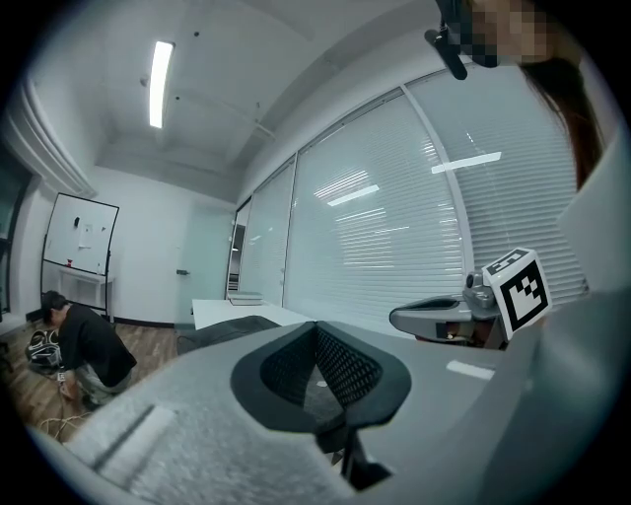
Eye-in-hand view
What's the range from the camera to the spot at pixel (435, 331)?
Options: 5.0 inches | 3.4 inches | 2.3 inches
5.0 inches
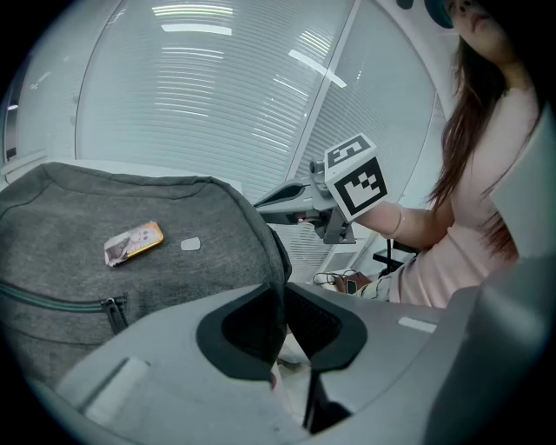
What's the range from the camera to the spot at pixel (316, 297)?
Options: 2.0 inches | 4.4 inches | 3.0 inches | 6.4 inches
3.0 inches
